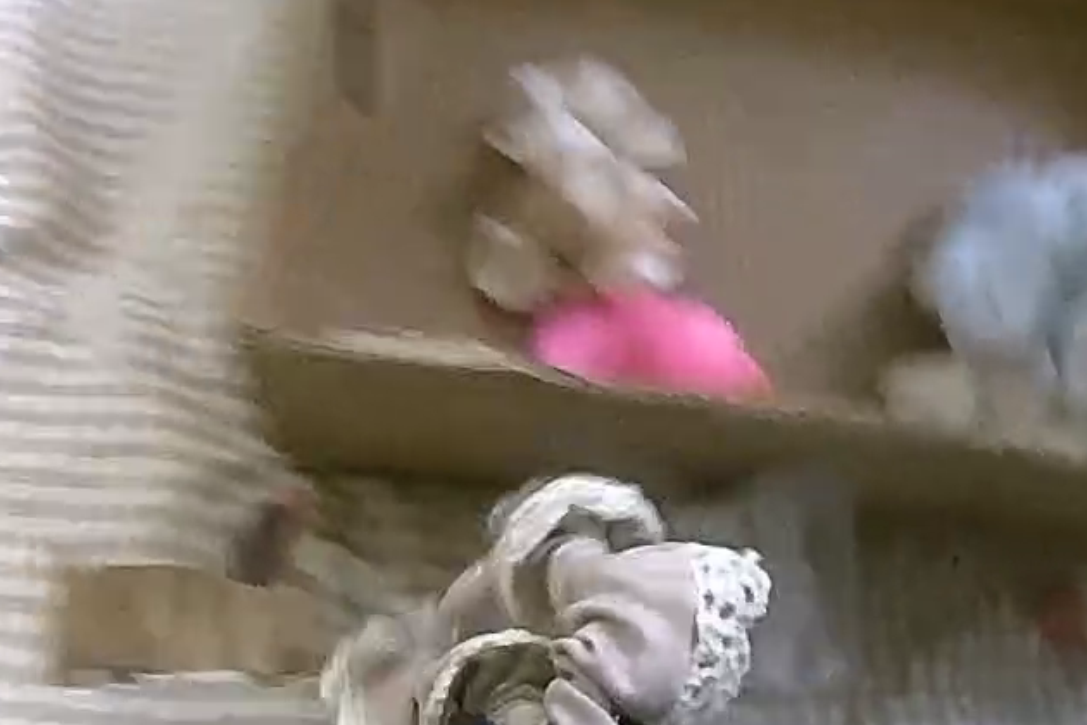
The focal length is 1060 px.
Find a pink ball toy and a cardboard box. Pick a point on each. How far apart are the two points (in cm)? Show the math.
Pink ball toy: pixel (649, 344), depth ≈ 23.1 cm
Cardboard box: pixel (735, 447), depth ≈ 19.4 cm
Gap in the image plane ≈ 2.6 cm
Depth gap = 23.1 − 19.4 = 3.7 cm
Straight-line distance = √(gap in the image plane² + depth gap²) = √(2.6² + 3.7²) = 4.5 cm
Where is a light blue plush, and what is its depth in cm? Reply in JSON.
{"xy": [1080, 301], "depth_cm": 21.5}
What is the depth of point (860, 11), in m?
0.30
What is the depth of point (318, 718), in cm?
19.7
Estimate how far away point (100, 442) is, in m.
0.23
